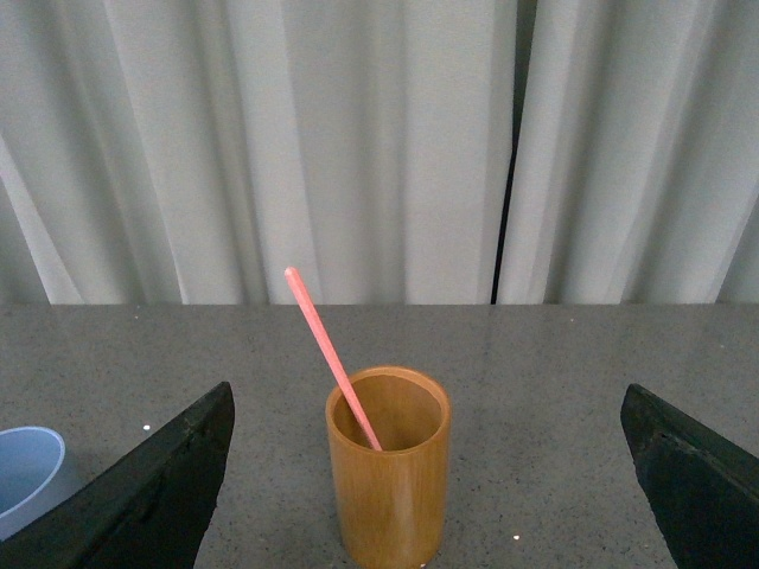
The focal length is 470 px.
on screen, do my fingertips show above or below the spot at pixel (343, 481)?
Above

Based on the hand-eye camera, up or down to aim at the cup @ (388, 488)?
Down

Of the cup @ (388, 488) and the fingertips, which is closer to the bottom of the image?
The cup @ (388, 488)

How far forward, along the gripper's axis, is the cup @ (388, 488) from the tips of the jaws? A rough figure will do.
11 cm

